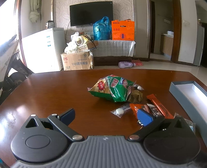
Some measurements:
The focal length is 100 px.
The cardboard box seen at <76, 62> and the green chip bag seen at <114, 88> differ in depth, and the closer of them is the green chip bag.
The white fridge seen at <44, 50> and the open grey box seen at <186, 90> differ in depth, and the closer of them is the open grey box.
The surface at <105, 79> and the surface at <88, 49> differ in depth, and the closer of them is the surface at <105, 79>.
